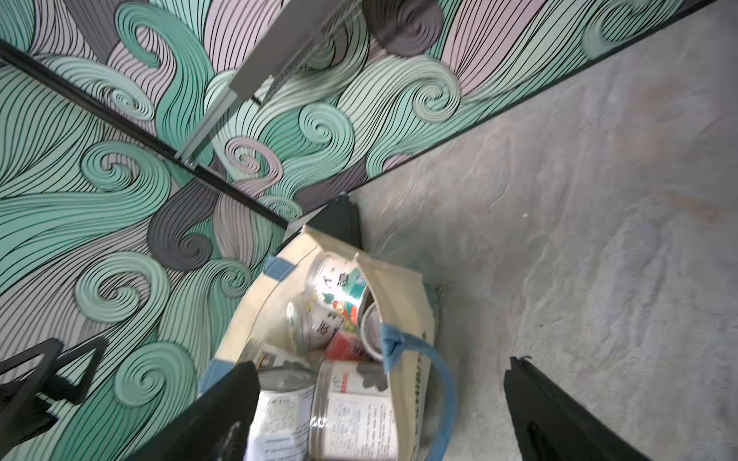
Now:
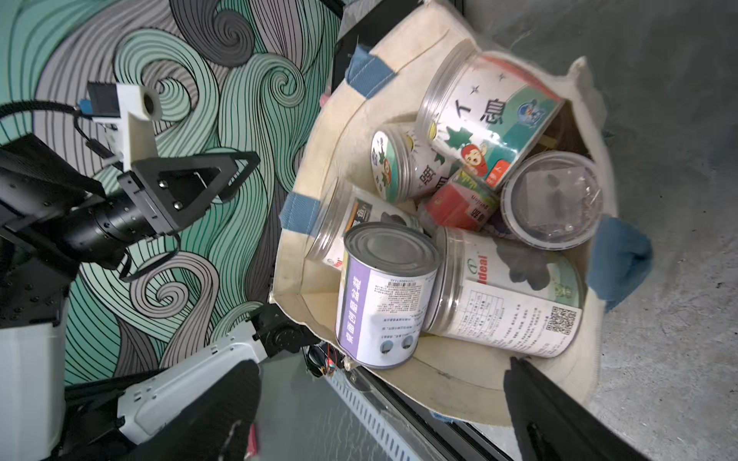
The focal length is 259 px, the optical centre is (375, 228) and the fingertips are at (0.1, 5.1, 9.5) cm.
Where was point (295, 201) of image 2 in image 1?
[215, 366]
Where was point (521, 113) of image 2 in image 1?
[356, 279]
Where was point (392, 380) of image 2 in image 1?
out of view
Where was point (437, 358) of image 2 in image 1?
out of view
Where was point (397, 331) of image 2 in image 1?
[279, 454]
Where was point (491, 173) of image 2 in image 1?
[350, 316]
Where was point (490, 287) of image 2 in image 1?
[348, 395]
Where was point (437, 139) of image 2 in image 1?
[319, 300]
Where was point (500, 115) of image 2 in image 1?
[346, 281]
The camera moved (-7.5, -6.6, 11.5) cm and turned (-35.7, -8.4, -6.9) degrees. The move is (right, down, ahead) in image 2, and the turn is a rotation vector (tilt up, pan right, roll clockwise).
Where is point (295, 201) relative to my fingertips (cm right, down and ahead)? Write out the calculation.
In image 1: (215, 366)
Lens distortion: small, but non-square pixels can throw off triangulation
Depth by eye ≈ 28.8 cm
Right of the camera ≈ -9.0 cm
Down from the camera ≈ -2.8 cm
From the fingertips = (right, down, depth) - fingertips = (-9.0, -2.8, 28.8) - (0.1, 5.1, 9.5) = (-9.1, -7.9, 19.3) cm
Is that point where the fingertips would close? no
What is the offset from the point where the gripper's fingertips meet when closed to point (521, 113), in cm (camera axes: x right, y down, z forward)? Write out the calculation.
In image 1: (356, 279)
Lens distortion: small
With the camera's turn undone = (356, 279) rotated by (35.7, 8.4, 6.9) degrees = (399, 109)
Parallax in x = 399 - 521 = -122 px
Pixels from centre = 399 - 375 = 24 px
Depth = (focal length · move right - pixels from centre · move ahead) / parallax = (259 · (-7.5) - 24 · 11.5) / (-122) = (-1942.5 - 276) / (-122) = -2218.5 / (-122) = 18.2 cm
Right of the camera ≈ 10.2 cm
Down from the camera ≈ -7.5 cm
From the fingertips = (right, down, depth) - fingertips = (10.2, -7.5, 18.2) - (0.1, 5.1, 9.5) = (10.1, -12.6, 8.7) cm
Is that point where the fingertips would close? no
